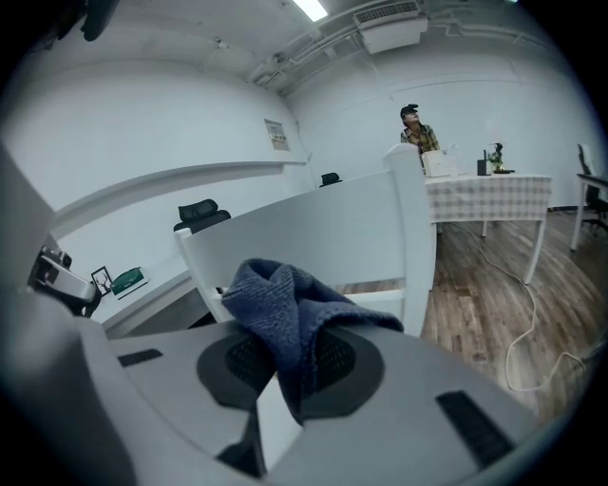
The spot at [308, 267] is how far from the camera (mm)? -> 140 mm
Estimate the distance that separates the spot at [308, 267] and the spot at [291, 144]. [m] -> 2.744 m
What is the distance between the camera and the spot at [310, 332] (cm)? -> 6.8 cm
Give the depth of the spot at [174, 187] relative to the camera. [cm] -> 106.7 cm
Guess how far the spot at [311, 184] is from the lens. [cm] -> 270.2 cm
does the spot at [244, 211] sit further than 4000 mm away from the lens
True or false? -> False
